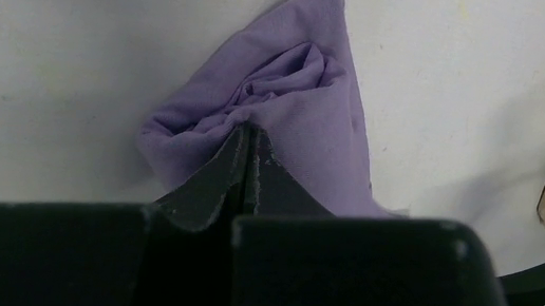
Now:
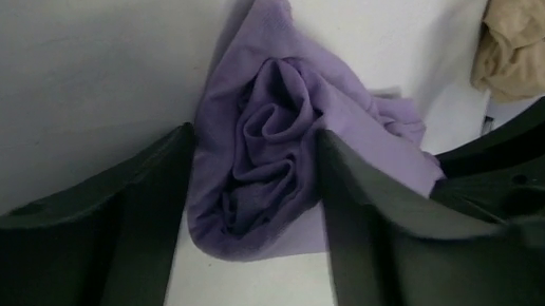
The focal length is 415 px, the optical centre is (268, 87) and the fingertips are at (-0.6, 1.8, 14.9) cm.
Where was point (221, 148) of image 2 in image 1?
[216, 80]
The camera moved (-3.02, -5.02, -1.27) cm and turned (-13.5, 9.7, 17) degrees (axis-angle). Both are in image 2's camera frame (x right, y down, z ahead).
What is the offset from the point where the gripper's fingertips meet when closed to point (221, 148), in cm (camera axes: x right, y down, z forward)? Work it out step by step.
In image 1: (216, 80)
Lens distortion: small
Without the rotation = (216, 80) rotated by (13.5, -9.7, -17) degrees = (126, 7)
Shift in y = 7 − 148 = -141 px
Pixels from centre = 7 − 87 = -80 px
Depth = (focal length × move down − pixels from centre × move ahead) ÷ shift = (415 × (-5.02) − (-80) × (-1.27)) ÷ (-141) = (-2083.3 − 101.6) ÷ (-141) = -2184.9 ÷ (-141) = 15.5 cm
Right of the camera = (x − centre x) × depth ÷ focal length = (221 − 268) × 15.5 ÷ 415 = -1.8 cm
Down from the camera = (y − centre y) × depth ÷ focal length = (148 − 87) × 15.5 ÷ 415 = 2.3 cm
Offset = (right, down, depth) − fingertips = (-1.8, 2.3, 15.5) − (-0.6, 1.8, 14.9) = (-1.2, 0.5, 0.6) cm
Between the fingers? yes
